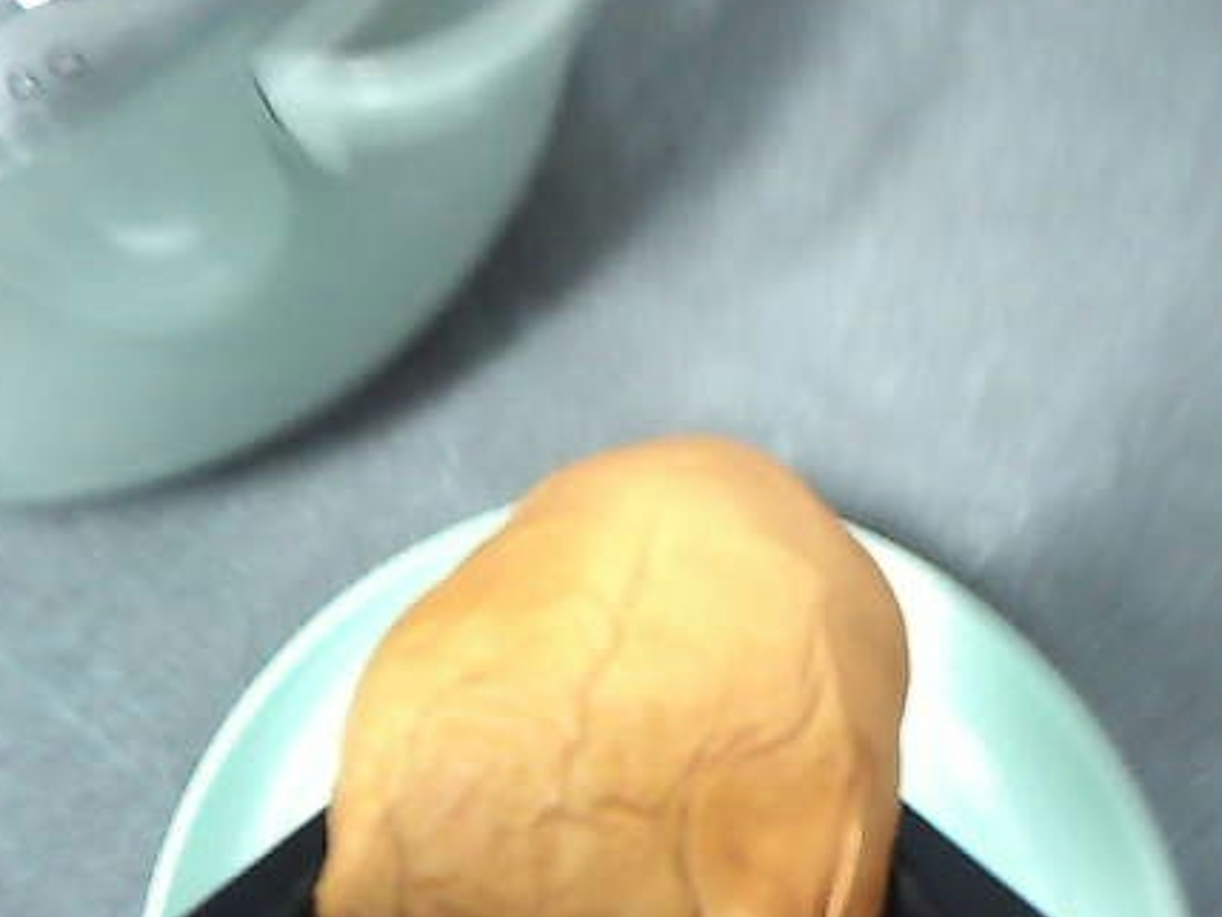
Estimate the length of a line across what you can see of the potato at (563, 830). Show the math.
True span ~ 4.3 cm
Edge pixels: (329, 820), (888, 846)
Span in pixels = sqrt((888 - 329)**2 + (846 - 820)**2) = 560 px
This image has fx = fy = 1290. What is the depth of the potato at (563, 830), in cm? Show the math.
Distance from the camera = focal length * true span / span in pixels = 1290 * 4.3 / 560 = 9.9 cm
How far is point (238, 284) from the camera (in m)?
0.236
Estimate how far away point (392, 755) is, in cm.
9.5
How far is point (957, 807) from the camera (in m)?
0.266
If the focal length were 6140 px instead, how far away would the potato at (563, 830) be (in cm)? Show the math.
Distance from the camera = focal length * true span / span in pixels = 6140 * 4.3 / 560 = 47.1 cm
